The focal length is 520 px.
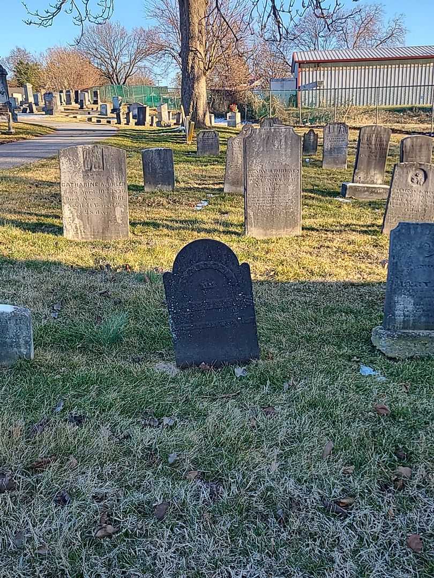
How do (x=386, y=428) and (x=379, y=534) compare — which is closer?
(x=379, y=534)

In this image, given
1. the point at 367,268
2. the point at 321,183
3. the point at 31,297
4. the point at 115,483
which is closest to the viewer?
the point at 115,483

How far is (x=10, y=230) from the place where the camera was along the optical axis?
7832 mm

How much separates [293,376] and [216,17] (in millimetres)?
24527

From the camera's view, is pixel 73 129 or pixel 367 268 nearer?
pixel 367 268

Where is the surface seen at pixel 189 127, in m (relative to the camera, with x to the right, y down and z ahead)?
(-1.21, -7.21, 23.11)

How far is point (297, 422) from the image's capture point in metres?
3.23

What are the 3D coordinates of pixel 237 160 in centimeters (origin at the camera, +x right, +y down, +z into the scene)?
(45, -283, 1136)

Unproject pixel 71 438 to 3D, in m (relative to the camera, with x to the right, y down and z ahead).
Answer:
(-0.84, 0.86, 2.99)

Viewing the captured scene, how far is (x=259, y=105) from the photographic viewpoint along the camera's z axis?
122ft

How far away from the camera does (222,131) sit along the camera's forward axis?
27531mm

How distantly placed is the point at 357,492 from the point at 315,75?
40.5m

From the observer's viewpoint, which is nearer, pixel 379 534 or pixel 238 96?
pixel 379 534

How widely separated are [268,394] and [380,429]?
776 millimetres

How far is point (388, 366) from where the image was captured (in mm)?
3994

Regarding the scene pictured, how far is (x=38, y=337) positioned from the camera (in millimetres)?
4328

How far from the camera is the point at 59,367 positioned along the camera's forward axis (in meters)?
3.87

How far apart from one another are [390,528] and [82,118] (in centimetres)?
4092

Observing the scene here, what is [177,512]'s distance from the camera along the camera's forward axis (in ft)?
8.38

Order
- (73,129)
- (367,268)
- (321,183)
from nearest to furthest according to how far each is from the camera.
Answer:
1. (367,268)
2. (321,183)
3. (73,129)

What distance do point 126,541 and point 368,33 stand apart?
71.0m

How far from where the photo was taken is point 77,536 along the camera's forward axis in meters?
2.37

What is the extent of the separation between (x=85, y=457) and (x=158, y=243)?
484 centimetres
